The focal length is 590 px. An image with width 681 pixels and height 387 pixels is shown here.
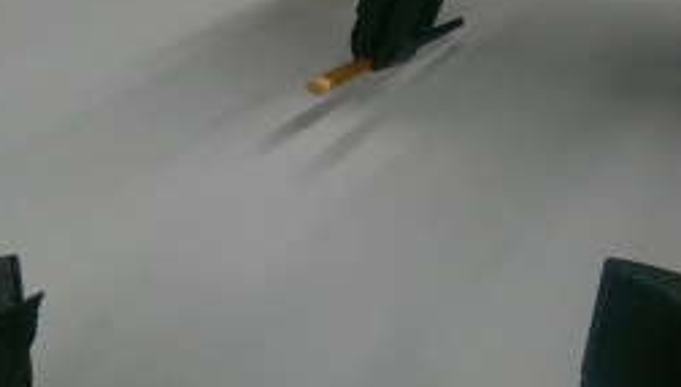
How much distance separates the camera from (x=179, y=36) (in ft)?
1.025

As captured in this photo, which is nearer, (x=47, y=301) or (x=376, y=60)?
(x=47, y=301)

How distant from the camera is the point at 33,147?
22.7 cm

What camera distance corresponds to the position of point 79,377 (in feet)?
0.525

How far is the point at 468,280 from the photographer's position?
22.4 cm

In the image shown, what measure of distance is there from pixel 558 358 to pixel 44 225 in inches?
7.28

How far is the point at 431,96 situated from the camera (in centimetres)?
31.5

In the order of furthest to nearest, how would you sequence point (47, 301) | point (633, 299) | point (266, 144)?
1. point (266, 144)
2. point (47, 301)
3. point (633, 299)

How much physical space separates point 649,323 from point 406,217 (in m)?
0.161

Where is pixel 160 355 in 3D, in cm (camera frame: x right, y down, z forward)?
(-5.5, 5.0, 17.1)

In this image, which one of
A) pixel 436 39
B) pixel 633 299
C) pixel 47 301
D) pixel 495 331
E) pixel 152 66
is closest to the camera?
pixel 633 299

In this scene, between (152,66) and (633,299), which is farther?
(152,66)

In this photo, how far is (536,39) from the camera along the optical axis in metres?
0.387

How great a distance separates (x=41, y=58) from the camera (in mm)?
274

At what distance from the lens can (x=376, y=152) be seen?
0.271 meters

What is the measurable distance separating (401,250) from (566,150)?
0.392 feet

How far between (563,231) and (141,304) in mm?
173

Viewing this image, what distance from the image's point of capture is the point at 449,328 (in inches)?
8.06

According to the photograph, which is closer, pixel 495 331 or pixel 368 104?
pixel 495 331

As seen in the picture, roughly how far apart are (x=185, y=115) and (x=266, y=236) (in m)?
0.081

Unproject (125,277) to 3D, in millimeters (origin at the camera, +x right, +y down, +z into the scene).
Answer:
(-73, 28, 190)

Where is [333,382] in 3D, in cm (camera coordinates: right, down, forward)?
(-0.2, 5.9, 17.9)

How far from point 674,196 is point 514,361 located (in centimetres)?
14.0
